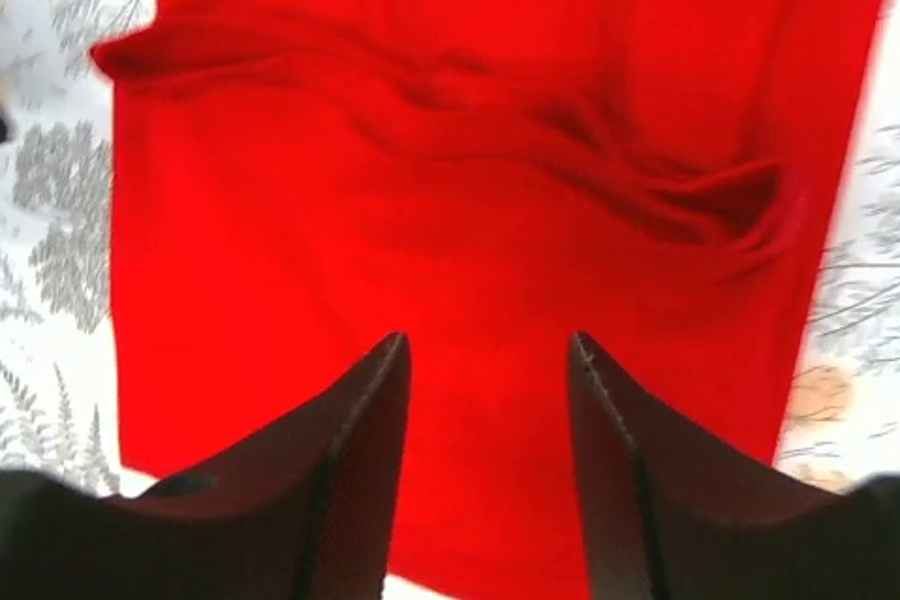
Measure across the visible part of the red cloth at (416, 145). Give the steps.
Physical span ≈ 24.1 cm
Edge pixels: (115, 82), (825, 232)
Span in the image = √((825 − 115)² + (232 − 82)²) = 726 px
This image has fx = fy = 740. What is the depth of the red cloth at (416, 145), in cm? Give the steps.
Distance from the camera = focal length × physical span / span in the image = 740 × 24.1 / 726 = 24.6 cm
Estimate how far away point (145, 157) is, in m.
0.276
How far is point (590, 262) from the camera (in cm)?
22.9
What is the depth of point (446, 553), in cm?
26.3
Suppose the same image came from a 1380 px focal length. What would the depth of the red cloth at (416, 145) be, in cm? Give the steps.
Distance from the camera = focal length × physical span / span in the image = 1380 × 24.1 / 726 = 45.8 cm
